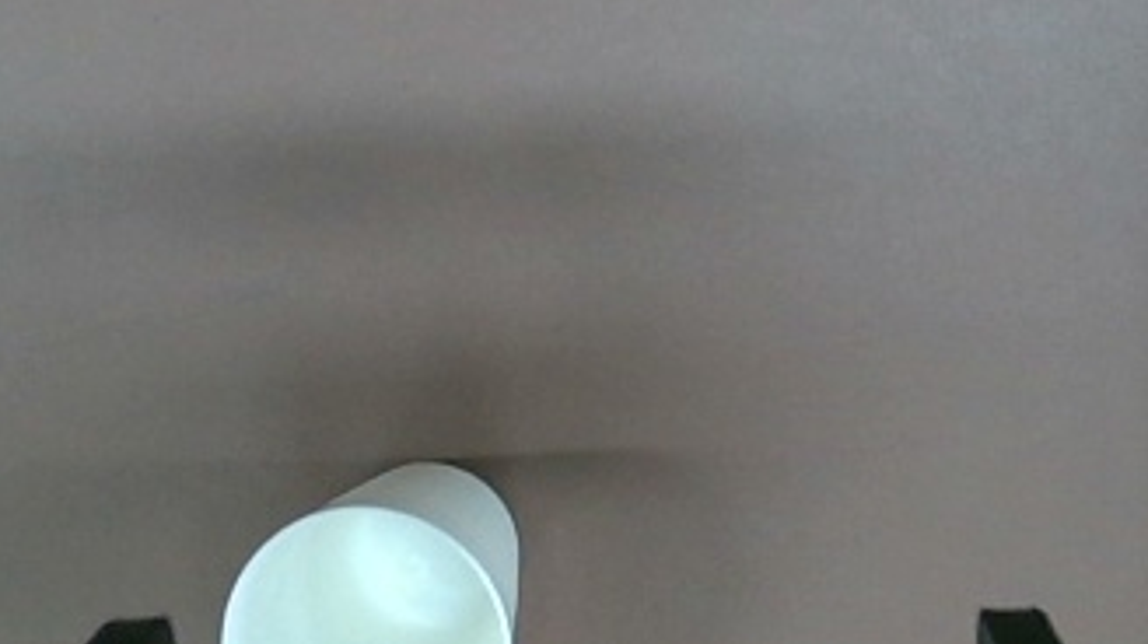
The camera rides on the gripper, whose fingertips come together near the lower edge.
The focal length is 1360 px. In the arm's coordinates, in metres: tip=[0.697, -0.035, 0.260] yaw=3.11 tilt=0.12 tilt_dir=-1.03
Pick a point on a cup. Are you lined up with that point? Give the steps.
Cup: pixel (365, 624)
Spot straight below the gripper: (677, 319)
Error right in the picture ≈ -0.096 m
Error up in the picture ≈ -0.093 m
Picture right, in the arm's axes = (cos(yaw), sin(yaw)) = (cos(3.11), sin(3.11)) = (-1.000, 0.032)
Picture up, in the arm's axes = (-sin(yaw), cos(yaw)) = (-0.032, -1.000)
Move = error right · picture right + error up · picture up = -0.096 · (-1.000, 0.032) + (-0.093) · (-0.032, -1.000) = (0.099, 0.090) m
Target = tip + move = (0.697, -0.035) + (0.099, 0.090) = (0.796, 0.055) m
Length of the move = √(0.099² + 0.090²) = 0.134 m
Lined up (within 0.02 m)? 0.134 ≥ 0.02, so no
